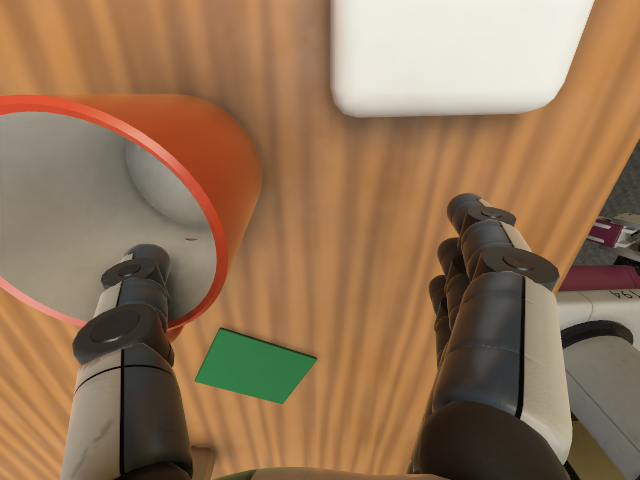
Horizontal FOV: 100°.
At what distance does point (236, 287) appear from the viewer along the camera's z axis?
0.224 m

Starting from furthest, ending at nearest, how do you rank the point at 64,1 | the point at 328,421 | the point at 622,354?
the point at 622,354, the point at 328,421, the point at 64,1

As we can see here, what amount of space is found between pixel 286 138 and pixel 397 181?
0.079m

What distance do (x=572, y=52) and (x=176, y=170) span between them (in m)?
0.180

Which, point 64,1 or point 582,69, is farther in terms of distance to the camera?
point 582,69

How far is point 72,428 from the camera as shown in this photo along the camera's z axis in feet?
0.195

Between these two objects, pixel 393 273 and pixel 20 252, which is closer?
pixel 20 252

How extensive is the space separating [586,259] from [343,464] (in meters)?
1.346

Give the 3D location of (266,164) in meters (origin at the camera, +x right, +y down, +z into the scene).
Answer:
(-0.035, -0.049, 0.175)

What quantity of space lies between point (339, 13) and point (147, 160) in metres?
0.134

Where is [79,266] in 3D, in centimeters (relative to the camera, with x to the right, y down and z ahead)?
(-11.0, 1.2, 12.4)

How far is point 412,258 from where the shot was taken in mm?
215

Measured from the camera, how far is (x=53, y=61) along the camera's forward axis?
0.145 m

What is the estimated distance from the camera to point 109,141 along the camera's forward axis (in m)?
0.145

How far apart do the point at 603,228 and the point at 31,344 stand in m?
0.995

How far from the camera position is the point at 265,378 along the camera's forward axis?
0.279 m

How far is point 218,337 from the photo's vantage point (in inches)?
9.72

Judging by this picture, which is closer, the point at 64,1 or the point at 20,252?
the point at 20,252

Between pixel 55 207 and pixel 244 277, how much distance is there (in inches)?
4.81

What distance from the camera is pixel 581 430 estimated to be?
168.5cm

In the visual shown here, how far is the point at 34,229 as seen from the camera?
0.367 feet

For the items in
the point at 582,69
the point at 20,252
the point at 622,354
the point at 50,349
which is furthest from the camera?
the point at 622,354

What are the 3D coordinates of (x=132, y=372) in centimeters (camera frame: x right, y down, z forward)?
(-4.7, 3.3, 6.8)
